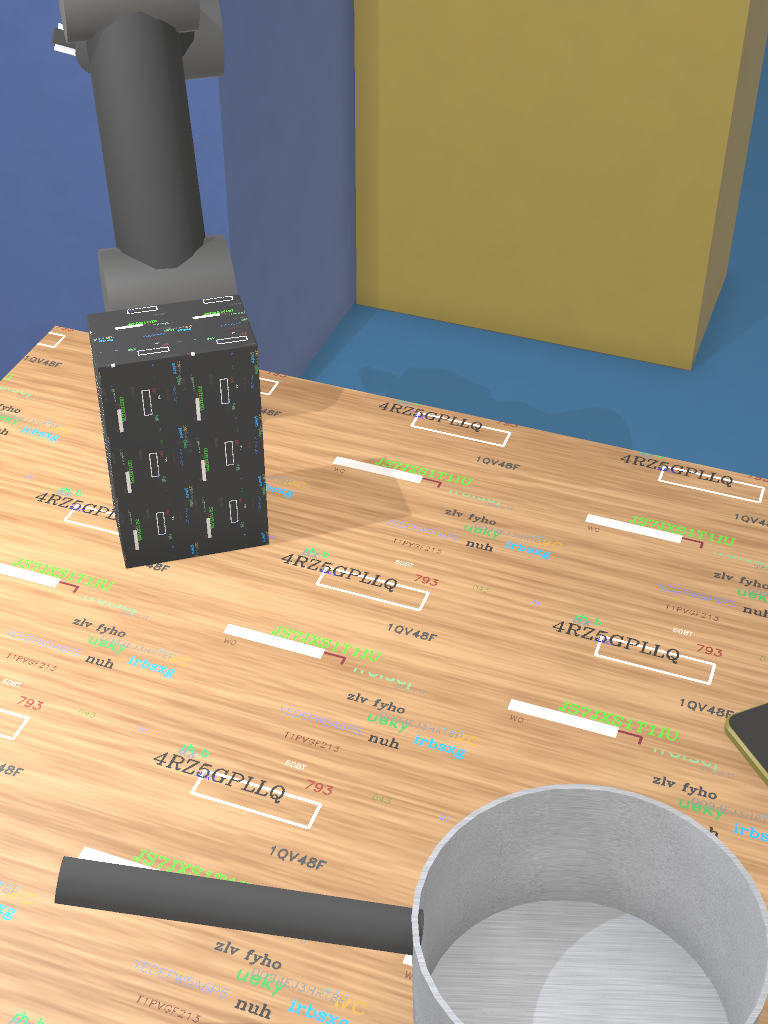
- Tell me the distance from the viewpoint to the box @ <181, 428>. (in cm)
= 98
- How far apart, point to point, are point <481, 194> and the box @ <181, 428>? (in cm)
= 140
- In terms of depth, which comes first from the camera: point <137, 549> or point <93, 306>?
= point <137, 549>
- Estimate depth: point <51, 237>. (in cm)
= 205
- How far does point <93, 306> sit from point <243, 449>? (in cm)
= 116
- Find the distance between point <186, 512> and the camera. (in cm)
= 103
